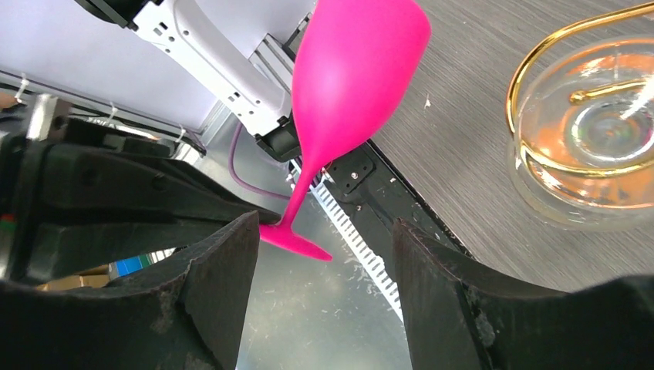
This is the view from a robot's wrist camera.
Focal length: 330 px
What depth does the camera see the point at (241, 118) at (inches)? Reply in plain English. The picture puts the point at (241, 118) at a depth of 17.4 in.
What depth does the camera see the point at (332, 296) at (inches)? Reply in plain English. The distance from the camera to the point at (332, 296) is 21.0 in.
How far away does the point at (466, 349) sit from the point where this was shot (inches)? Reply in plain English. Along the camera's viewing axis, the point at (466, 349) is 2.7 in out.
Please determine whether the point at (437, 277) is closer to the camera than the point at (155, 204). yes
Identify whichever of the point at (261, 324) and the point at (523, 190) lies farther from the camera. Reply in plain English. Of the point at (261, 324) and the point at (523, 190), the one sitting further away is the point at (261, 324).
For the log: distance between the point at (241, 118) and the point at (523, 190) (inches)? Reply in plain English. The actual distance between the point at (241, 118) and the point at (523, 190) is close to 14.6 in.
